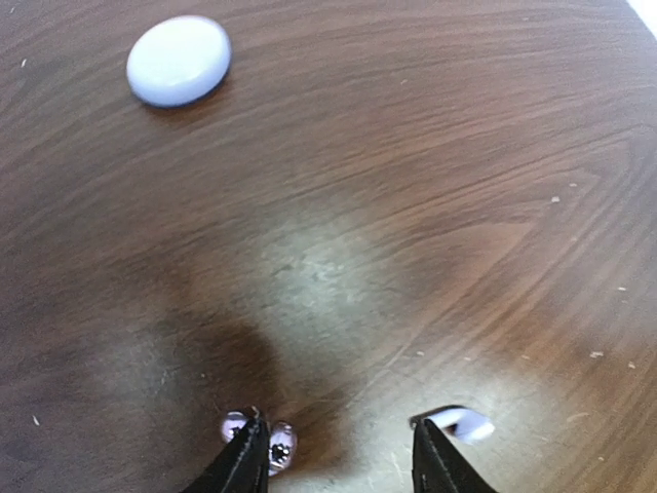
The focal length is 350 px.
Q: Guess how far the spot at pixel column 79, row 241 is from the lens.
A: 4.7 in.
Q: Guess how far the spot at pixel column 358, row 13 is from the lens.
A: 6.6 in.
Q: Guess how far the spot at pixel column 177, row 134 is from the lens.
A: 5.4 in.
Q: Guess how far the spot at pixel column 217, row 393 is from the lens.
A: 4.7 in.
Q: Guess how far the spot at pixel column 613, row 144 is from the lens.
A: 7.5 in.
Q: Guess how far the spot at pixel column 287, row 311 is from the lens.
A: 5.1 in.
